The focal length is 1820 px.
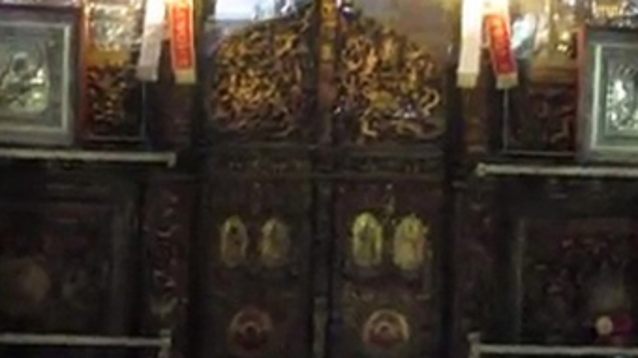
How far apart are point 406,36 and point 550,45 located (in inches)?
21.1

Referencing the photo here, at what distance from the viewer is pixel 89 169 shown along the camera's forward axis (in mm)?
6548

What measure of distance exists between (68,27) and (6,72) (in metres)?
0.28

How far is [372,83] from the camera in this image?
659 cm

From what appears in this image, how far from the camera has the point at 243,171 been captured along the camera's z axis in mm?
6590

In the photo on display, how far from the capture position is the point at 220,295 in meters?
6.61

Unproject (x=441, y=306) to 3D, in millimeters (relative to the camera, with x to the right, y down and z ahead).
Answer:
(448, 465, 6630)

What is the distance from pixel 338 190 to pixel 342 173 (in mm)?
64

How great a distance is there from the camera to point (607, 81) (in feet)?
21.4

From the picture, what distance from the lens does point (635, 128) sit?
6.55 m

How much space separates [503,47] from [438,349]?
1.14 metres

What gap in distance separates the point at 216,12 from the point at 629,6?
1.52m

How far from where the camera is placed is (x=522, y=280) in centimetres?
664

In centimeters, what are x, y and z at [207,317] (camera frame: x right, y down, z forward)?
(-41, 51, 662)

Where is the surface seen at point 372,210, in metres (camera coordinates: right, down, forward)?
(0.19, 0.12, 6.61)

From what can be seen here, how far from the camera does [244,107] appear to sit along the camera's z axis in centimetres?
659

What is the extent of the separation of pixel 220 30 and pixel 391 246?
39.7 inches

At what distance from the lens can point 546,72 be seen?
6652 mm
